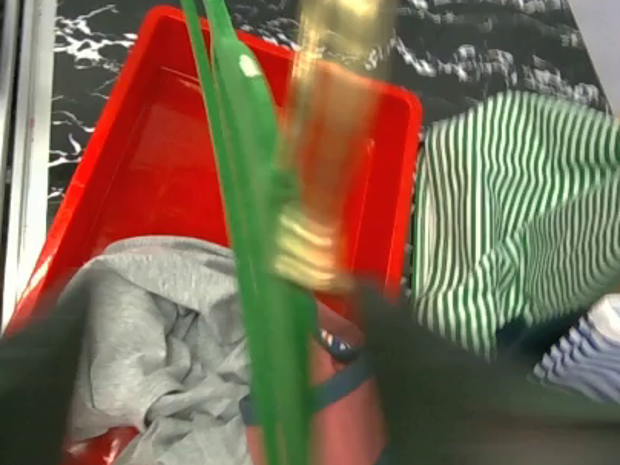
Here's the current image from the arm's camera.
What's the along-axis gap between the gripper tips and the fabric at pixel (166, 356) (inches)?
~5.3 in
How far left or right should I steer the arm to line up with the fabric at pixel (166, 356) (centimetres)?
4.9 cm to the left
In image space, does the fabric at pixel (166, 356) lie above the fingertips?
no
